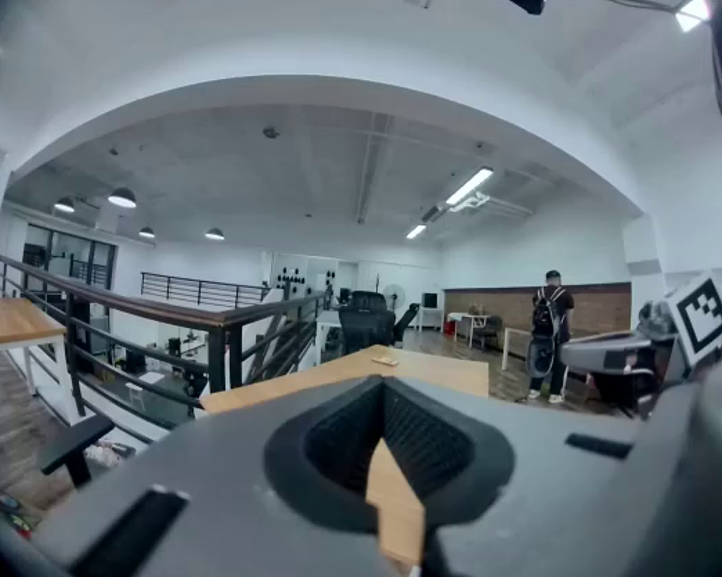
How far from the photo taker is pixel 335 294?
545.3 centimetres

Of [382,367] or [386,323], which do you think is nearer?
[382,367]

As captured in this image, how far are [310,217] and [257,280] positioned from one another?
2122 millimetres

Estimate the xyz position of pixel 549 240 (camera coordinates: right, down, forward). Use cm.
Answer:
(314.9, -77.2, 262.8)

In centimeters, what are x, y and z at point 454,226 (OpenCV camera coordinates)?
(253.3, -169.2, 516.9)

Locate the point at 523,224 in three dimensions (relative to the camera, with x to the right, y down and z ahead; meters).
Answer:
(3.106, -1.195, 3.194)

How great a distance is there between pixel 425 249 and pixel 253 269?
4649mm

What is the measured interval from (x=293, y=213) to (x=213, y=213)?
7.691 feet

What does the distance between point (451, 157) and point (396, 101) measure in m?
2.547

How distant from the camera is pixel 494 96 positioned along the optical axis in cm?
79.0

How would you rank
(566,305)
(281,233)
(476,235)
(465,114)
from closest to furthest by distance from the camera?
(465,114)
(566,305)
(476,235)
(281,233)

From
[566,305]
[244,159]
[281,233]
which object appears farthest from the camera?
[281,233]

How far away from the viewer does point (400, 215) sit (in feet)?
17.597

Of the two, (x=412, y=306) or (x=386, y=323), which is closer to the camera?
(x=386, y=323)

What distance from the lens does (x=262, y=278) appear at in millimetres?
5224

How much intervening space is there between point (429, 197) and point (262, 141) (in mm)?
3491

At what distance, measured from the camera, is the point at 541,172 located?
228.8 cm

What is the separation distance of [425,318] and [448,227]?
8.696 ft

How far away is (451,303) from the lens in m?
5.668

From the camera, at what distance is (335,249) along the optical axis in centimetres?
533.7

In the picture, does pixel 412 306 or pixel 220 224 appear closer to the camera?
pixel 412 306

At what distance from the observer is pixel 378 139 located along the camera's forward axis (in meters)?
2.648

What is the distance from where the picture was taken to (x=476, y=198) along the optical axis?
9.370 feet
